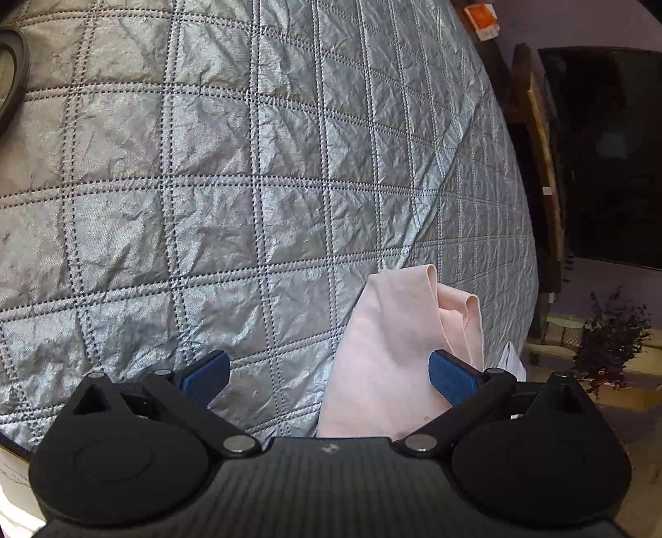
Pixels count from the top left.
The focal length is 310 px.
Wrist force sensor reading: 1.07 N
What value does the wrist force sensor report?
The wrist force sensor reports 1.07 N.

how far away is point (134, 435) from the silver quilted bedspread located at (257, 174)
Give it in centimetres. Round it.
14

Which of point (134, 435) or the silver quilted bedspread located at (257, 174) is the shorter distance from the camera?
point (134, 435)

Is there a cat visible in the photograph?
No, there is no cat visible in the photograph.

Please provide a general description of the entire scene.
A black gripper with blue pads on its fingers is positioned over a shiny silver quilted covering, with a pale pink cloth near its right finger. In the background on the right are a dark screen, some wooden furniture and a dark-leaved plant.

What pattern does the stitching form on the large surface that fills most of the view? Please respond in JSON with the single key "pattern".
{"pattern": "grid"}

